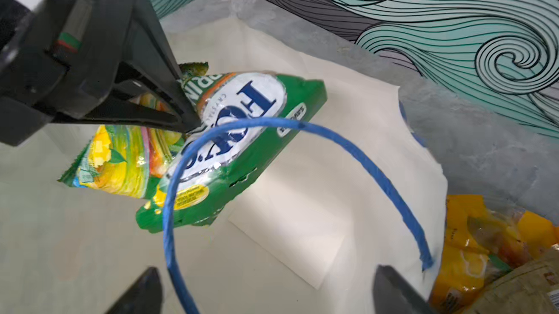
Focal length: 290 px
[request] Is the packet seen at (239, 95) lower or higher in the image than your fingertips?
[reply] The packet seen at (239, 95) is higher in the image.
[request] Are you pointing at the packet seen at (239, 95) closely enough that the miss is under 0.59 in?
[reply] Nope.
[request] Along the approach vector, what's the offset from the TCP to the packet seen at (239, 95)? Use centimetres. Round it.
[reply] 9 cm from the fingertips.
